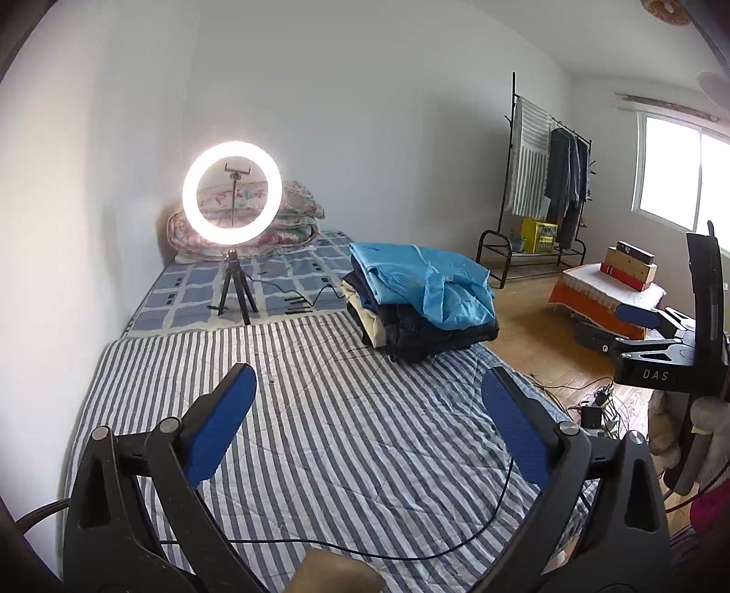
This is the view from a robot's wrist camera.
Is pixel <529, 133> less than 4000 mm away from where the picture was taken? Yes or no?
Yes.
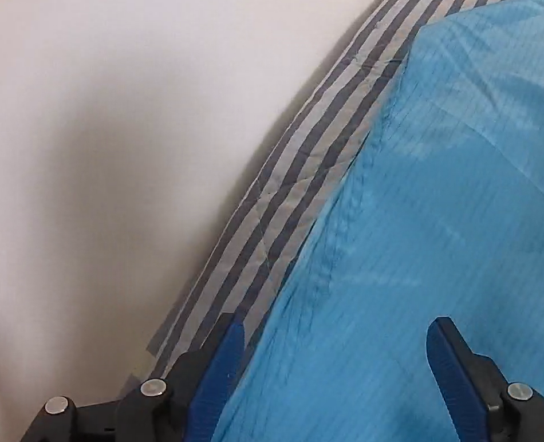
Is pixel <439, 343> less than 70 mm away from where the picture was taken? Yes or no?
No.
